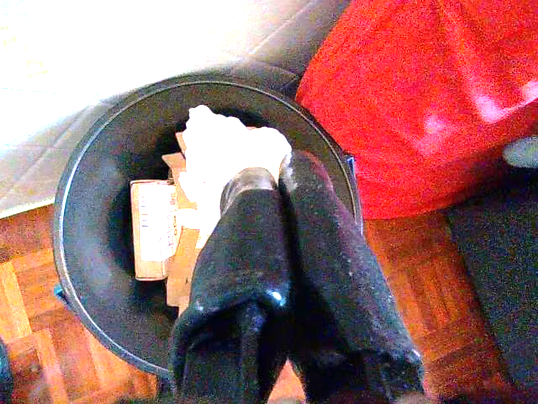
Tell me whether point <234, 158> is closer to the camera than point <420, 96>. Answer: Yep.
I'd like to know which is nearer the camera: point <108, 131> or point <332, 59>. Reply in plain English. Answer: Should be point <332, 59>.
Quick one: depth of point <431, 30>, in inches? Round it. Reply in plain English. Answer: Approximately 8 in.
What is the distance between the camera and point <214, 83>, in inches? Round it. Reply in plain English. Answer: Looks like 13 in.
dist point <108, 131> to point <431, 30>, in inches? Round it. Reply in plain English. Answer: Just about 11 in.
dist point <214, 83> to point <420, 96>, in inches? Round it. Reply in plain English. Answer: Looks like 7 in.
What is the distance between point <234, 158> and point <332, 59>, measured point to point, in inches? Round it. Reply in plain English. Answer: About 7 in apart.
